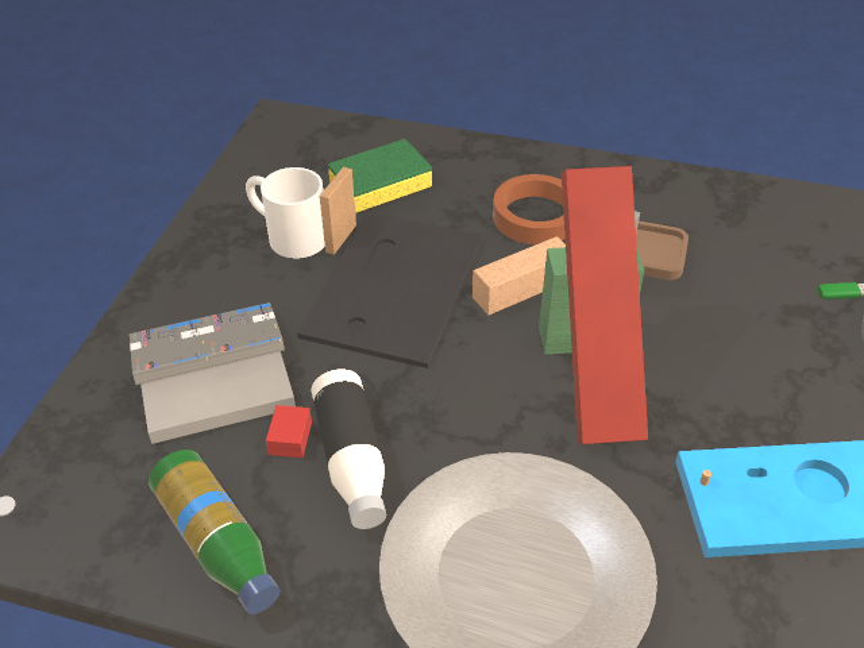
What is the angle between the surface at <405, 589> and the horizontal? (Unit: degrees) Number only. 20
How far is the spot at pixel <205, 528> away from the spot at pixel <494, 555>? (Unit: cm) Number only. 23.8
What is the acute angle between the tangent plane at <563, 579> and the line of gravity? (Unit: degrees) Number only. 90
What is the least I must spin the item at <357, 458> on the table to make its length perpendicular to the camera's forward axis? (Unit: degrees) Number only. 76
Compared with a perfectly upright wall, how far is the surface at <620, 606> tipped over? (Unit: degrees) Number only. 70
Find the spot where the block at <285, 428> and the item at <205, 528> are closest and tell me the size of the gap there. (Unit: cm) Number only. 5.7
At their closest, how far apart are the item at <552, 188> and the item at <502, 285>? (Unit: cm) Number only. 3.3
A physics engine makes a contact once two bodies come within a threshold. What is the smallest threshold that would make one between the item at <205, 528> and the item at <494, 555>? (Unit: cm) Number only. 8.0
